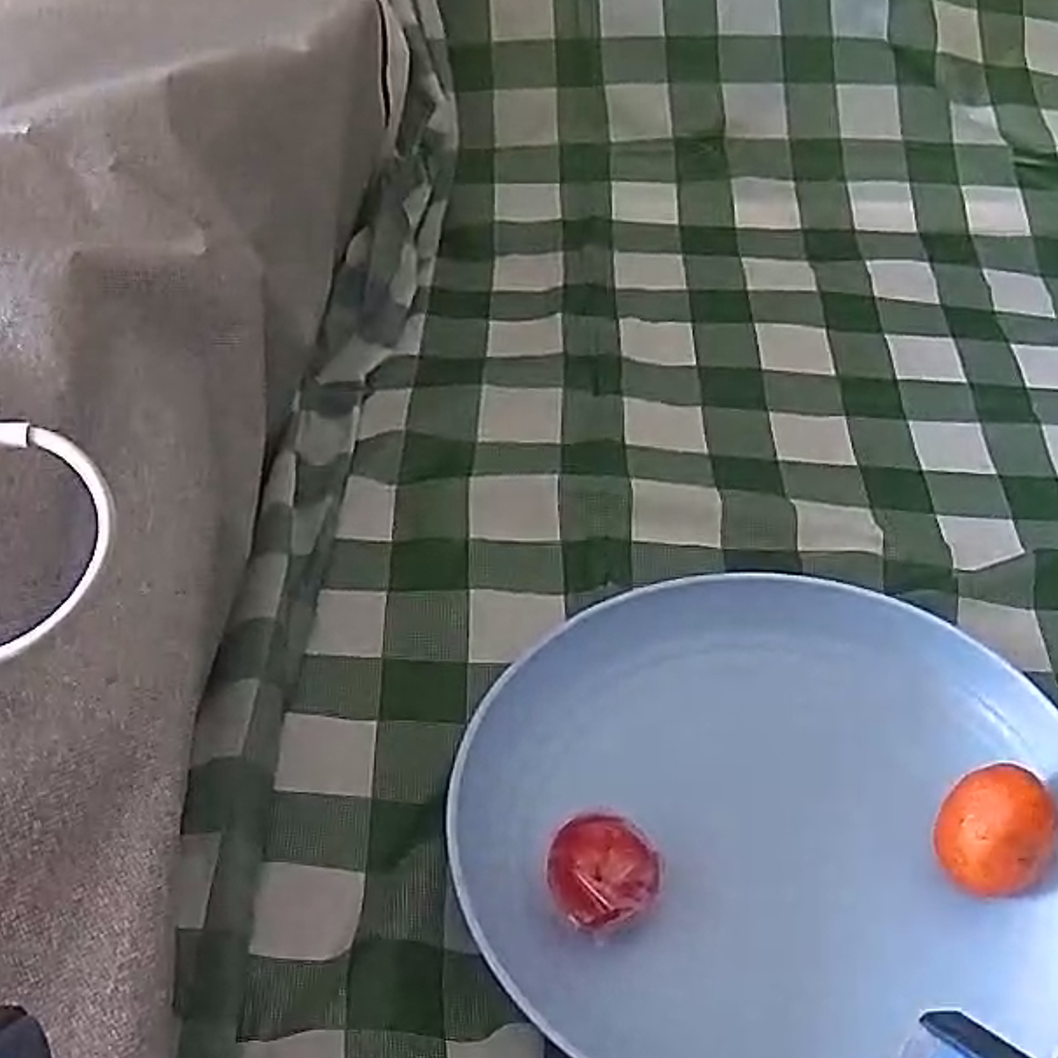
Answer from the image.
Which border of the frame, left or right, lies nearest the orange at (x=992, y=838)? Right.
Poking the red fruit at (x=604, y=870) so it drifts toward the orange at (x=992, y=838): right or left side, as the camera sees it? Left.
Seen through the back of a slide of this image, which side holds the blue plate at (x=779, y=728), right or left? Left.
